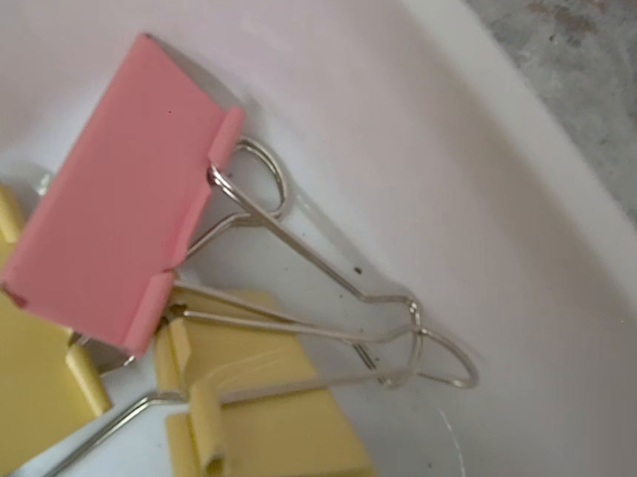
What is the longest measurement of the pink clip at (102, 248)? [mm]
48mm
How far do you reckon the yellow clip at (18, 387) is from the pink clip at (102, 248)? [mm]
30mm
